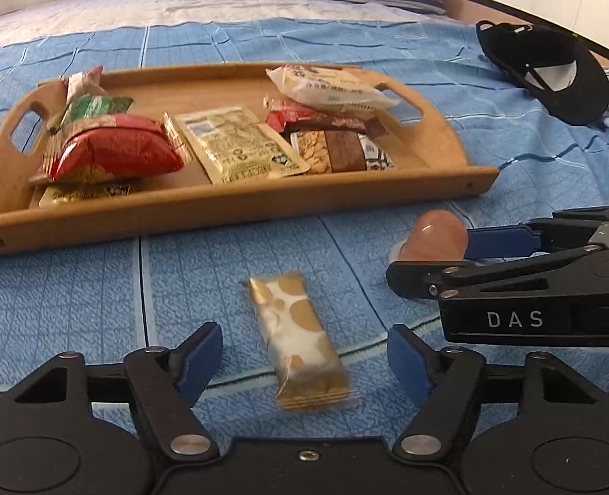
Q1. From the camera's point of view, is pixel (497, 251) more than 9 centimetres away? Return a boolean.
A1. true

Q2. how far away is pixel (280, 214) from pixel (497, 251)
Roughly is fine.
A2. 13 centimetres

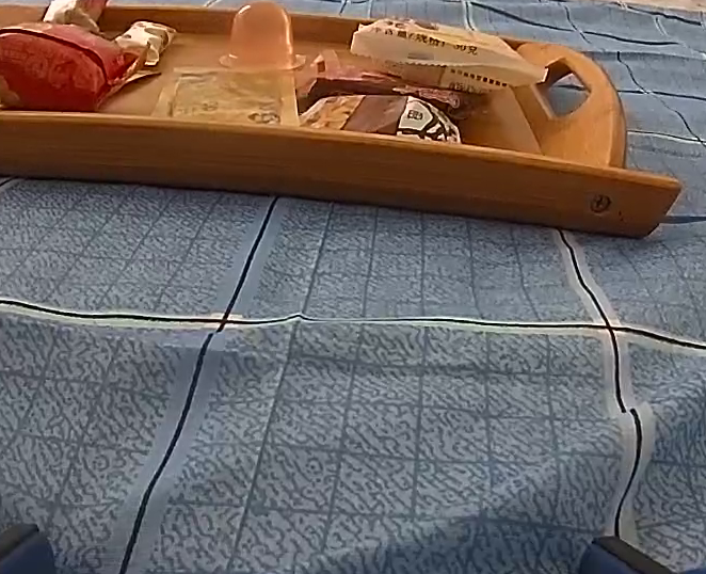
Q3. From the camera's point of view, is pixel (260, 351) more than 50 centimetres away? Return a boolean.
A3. false

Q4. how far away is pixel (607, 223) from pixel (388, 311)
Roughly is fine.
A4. 11 centimetres

